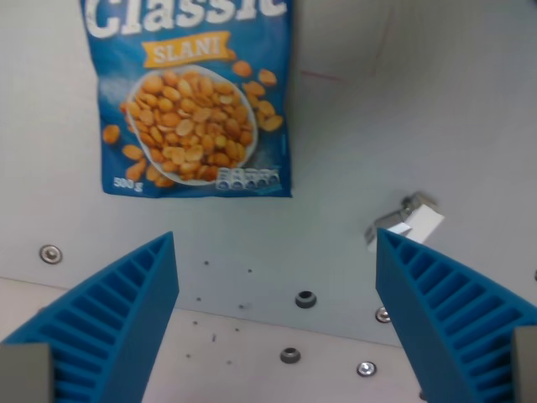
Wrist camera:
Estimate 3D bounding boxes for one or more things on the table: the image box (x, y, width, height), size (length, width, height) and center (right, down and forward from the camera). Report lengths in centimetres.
small metal bracket: [364, 192, 80, 60]; [5.9, 2.7, 2.3]; [10.1, 1.9, 38.7] cm

